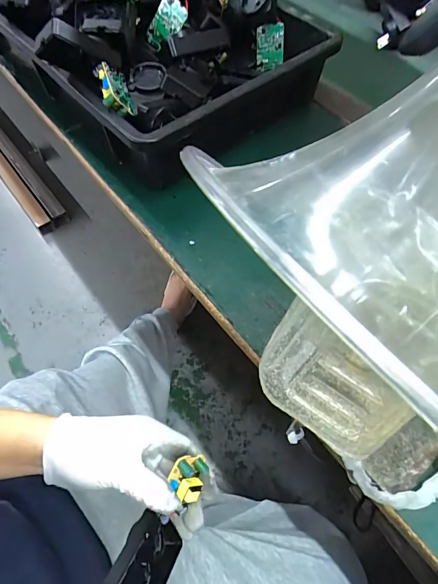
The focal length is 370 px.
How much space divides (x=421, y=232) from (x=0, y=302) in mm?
1272

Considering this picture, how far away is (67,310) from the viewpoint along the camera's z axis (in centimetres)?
110.5

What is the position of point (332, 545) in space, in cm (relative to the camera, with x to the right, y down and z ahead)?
(15.3, 34.2, 50.1)

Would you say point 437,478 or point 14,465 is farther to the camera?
point 14,465

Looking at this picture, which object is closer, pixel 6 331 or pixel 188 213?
pixel 188 213

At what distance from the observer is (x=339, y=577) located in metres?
0.44

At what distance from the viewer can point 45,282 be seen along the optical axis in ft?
3.83

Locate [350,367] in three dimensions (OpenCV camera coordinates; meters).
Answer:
(0.050, 0.029, 0.141)

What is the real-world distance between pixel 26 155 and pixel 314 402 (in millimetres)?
1514

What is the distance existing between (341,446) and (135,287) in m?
0.98

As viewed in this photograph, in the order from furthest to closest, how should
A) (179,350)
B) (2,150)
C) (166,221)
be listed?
(2,150) > (179,350) > (166,221)

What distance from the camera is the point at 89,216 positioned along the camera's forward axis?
4.236 ft

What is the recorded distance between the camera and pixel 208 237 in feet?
1.23

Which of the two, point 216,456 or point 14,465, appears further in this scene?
point 216,456

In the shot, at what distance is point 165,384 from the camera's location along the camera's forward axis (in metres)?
0.77

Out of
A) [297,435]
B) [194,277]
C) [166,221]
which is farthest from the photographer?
[166,221]

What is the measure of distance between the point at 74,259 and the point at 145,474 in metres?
1.11

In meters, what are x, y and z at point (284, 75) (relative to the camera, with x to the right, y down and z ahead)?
(0.070, -0.231, 0.395)

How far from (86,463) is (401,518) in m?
0.23

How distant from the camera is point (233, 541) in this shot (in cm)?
46.0

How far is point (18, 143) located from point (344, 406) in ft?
5.28

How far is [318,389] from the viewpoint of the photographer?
150 millimetres

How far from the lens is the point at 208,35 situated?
372 mm
